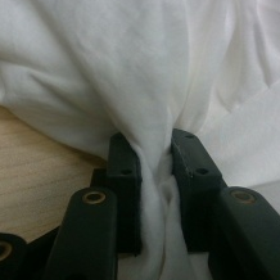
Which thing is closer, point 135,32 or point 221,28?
point 135,32

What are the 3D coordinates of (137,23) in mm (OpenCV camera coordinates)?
(-1, -36, 87)

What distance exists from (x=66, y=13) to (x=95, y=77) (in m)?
0.021

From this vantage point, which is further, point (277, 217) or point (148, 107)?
point (148, 107)

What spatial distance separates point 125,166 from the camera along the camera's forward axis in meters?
0.081

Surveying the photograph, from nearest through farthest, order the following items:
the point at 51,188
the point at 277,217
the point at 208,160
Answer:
the point at 277,217 → the point at 208,160 → the point at 51,188

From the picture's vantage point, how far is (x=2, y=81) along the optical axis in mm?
94

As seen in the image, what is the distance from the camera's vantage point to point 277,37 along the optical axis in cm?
16.0

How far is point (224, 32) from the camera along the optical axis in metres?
0.129

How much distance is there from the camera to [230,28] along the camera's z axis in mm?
137

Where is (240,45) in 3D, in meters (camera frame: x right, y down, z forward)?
(0.050, -0.047, 0.143)

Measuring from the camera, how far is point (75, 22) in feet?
0.279

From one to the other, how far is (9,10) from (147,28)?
45mm

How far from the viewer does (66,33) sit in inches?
3.37

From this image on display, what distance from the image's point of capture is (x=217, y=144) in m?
0.110

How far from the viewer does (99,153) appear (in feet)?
0.322

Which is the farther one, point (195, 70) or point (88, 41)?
point (195, 70)

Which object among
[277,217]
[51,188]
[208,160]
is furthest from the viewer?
[51,188]

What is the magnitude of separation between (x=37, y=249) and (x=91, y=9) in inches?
2.73

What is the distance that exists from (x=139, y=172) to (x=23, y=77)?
0.049 metres

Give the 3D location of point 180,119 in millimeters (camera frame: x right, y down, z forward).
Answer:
(15, -8, 109)

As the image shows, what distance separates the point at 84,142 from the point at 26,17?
45mm
